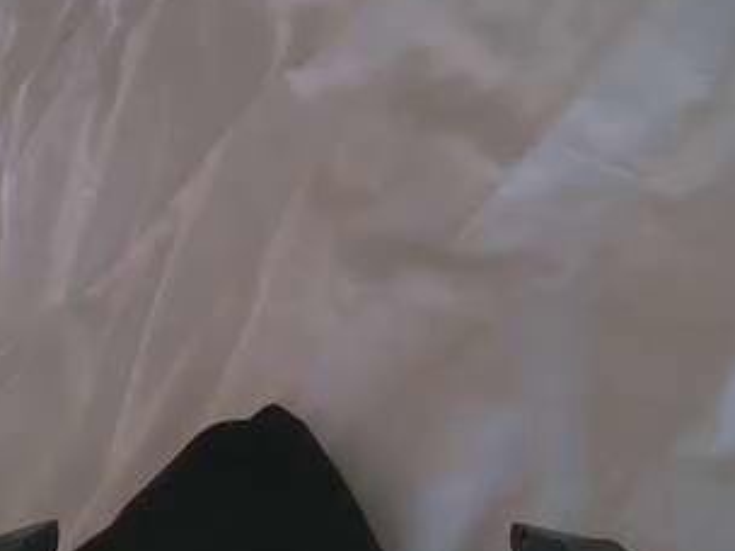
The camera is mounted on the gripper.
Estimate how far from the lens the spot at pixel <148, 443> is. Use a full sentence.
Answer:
Looking through the camera, the spot at pixel <148, 443> is about 395 millimetres away.
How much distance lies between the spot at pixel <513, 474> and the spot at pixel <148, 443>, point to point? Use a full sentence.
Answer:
The distance separating the spot at pixel <513, 474> and the spot at pixel <148, 443> is roughly 176 millimetres.
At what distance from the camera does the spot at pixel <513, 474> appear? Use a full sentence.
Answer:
The spot at pixel <513, 474> sits 283 millimetres from the camera.
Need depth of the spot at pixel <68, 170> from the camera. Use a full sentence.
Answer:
The spot at pixel <68, 170> sits 638 millimetres from the camera.
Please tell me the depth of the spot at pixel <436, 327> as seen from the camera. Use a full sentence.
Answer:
In camera coordinates, the spot at pixel <436, 327> has a depth of 336 millimetres.
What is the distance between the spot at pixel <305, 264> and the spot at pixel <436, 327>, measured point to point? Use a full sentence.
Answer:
The segment joining the spot at pixel <305, 264> and the spot at pixel <436, 327> has a length of 85 millimetres.
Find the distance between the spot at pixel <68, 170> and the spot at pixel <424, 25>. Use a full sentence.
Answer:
The direct distance between the spot at pixel <68, 170> and the spot at pixel <424, 25> works out to 301 millimetres.
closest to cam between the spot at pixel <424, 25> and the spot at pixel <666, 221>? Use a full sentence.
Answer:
Looking at the spot at pixel <424, 25> and the spot at pixel <666, 221>, the camera sits closer to the spot at pixel <666, 221>.
